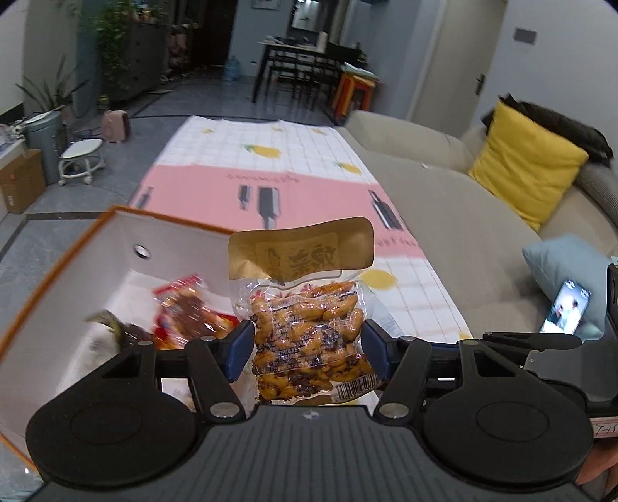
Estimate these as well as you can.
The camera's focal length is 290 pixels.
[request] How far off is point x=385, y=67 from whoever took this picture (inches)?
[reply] About 93.3 in.
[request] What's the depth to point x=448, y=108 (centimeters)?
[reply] The camera is 236.5 cm from point x=448, y=108.
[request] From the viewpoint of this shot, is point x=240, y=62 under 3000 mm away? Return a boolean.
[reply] false
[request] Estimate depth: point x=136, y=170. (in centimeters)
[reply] Depth: 132.7 cm.
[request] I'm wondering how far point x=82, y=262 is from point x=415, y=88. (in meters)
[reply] Just about 2.778 m.
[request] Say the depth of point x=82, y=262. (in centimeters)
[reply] Roughly 24.5 cm.
